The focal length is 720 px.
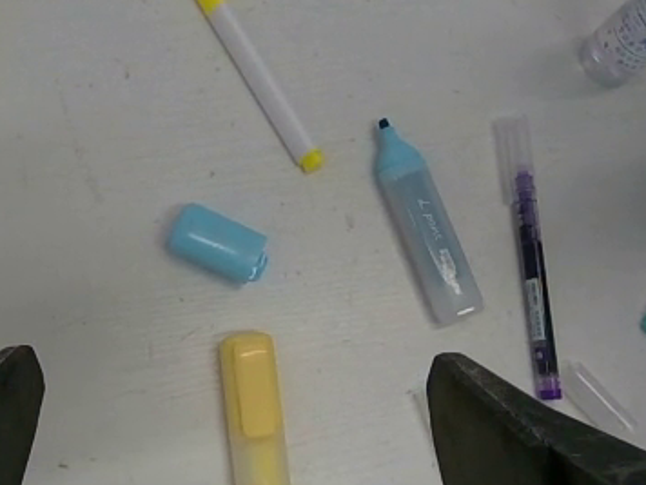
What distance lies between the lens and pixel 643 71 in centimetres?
40.7

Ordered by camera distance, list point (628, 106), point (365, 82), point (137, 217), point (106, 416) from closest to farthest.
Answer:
point (106, 416) → point (137, 217) → point (365, 82) → point (628, 106)

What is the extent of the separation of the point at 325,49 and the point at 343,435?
18.9 cm

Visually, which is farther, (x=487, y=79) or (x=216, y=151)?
(x=487, y=79)

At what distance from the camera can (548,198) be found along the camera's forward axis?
14.70 inches

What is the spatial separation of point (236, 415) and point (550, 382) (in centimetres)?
15.0

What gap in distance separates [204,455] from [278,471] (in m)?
0.03

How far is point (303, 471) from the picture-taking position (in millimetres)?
310

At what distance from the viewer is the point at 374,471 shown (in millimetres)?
317

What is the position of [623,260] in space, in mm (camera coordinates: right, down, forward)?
(151, 10, 375)

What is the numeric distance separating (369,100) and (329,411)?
15.4cm

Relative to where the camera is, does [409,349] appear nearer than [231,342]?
No

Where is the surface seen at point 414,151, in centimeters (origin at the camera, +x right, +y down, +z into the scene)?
(4.3, -4.3, 35.0)

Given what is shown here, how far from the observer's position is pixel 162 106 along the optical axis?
33.7 cm

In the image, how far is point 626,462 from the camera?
0.289 ft

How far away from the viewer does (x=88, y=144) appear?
0.32 m

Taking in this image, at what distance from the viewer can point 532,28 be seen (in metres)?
0.40

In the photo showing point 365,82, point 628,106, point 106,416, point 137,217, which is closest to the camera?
point 106,416

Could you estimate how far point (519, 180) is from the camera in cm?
36.6

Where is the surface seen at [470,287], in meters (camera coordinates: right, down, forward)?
(0.068, 0.022, 0.340)

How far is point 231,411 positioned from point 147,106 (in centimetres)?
14.8

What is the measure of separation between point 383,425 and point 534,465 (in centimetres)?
23.7

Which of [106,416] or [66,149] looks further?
[66,149]
